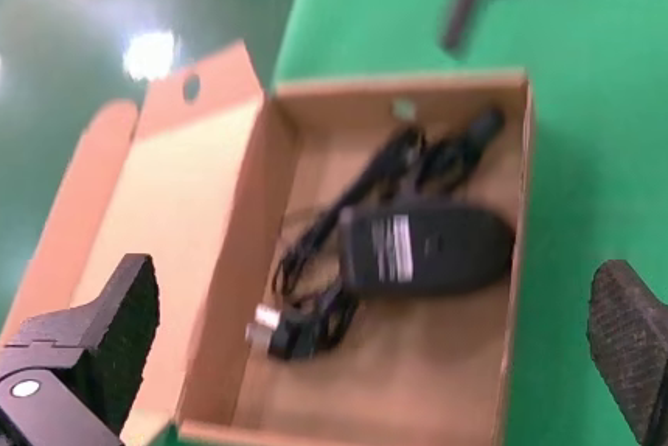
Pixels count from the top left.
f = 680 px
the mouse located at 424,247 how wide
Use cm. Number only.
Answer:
5
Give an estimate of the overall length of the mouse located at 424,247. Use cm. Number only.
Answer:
10
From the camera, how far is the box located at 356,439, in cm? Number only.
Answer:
39
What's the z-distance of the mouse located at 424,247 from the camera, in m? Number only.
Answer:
0.37
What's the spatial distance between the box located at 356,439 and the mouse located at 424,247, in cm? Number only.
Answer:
12
